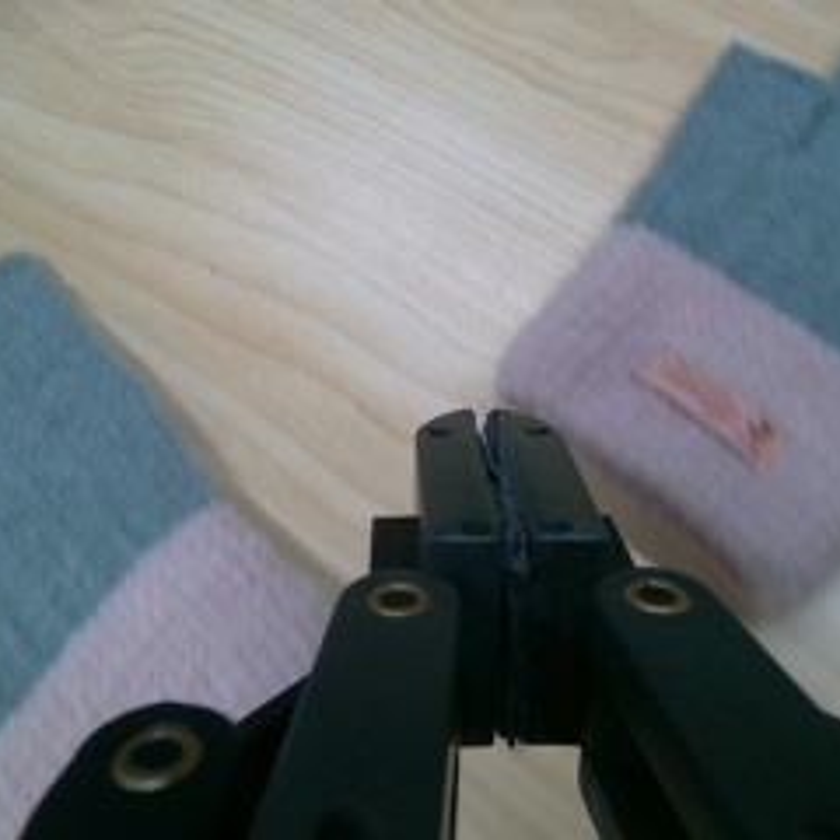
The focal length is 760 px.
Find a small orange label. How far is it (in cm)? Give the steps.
Position in the image: (673, 376)
Edge pixels: (652, 360), (772, 450)
Size in pixels = √((772 - 652)² + (450 - 360)²) = 150 px
True size ≈ 3.1 cm
Distance = focal length × true size / size in pixels = 760 × 3.1 / 150 = 15.7 cm
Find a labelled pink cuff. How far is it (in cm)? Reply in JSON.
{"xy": [757, 446], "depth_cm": 15.5}
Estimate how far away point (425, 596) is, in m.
0.071
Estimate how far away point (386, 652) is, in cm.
6.3
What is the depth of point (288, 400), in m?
0.190
